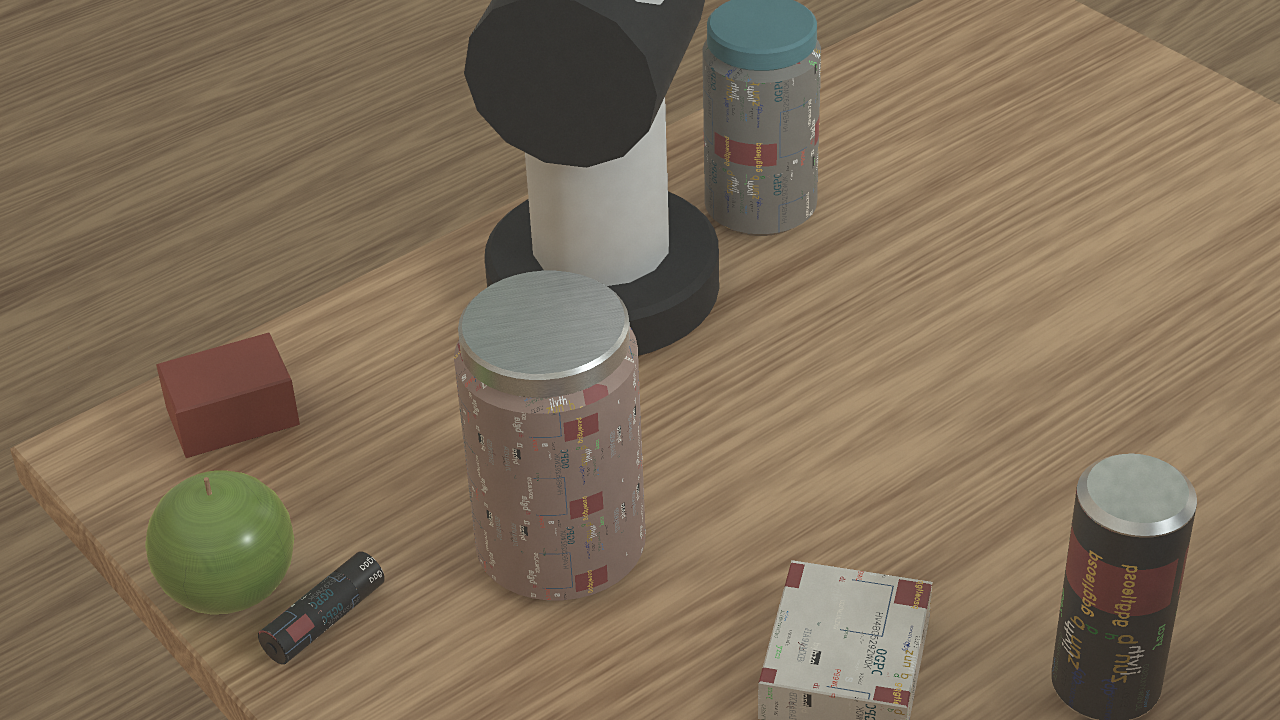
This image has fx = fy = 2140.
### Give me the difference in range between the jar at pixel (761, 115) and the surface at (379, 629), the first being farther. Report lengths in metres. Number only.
0.177

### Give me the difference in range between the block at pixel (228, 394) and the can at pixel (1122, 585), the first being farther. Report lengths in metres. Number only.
0.215

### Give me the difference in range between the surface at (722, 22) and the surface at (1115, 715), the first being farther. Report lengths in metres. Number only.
0.247

